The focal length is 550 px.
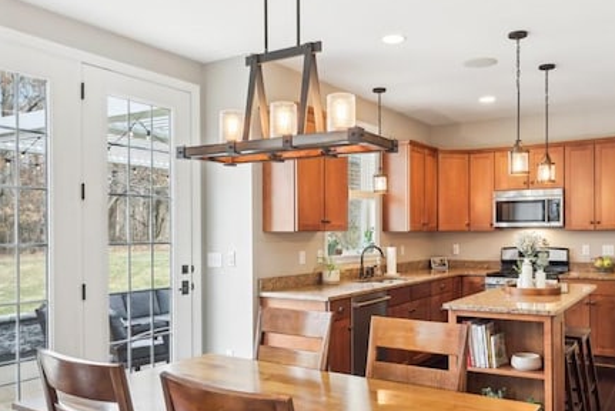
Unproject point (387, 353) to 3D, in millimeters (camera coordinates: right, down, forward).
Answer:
(677, 1250, 4539)

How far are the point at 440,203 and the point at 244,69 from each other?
3.10m

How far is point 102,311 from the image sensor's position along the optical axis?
3713 millimetres

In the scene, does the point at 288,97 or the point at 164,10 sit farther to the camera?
the point at 288,97

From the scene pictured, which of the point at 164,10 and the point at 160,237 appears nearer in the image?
the point at 164,10

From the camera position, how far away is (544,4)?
3.21 metres

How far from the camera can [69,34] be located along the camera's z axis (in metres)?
3.64

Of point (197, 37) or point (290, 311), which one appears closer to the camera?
point (290, 311)

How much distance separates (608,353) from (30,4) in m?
5.51

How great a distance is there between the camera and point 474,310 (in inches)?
126

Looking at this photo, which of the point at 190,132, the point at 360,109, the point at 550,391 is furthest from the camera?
the point at 360,109

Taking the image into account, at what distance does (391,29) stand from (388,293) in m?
2.21

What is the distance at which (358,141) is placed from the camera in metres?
1.85

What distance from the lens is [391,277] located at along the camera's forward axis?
212 inches

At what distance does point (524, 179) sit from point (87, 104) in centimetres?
443

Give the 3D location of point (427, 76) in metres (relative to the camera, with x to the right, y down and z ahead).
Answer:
(1.04, -1.12, 4.75)

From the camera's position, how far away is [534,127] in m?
6.17

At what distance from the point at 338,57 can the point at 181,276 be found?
6.73 ft

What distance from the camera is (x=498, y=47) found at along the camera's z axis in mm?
3953

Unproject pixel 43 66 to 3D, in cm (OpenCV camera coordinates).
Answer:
(-155, -82, 349)

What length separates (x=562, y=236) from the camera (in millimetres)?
5940

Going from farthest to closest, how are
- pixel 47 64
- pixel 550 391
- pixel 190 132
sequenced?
pixel 190 132 → pixel 47 64 → pixel 550 391

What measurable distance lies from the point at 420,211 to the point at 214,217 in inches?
101
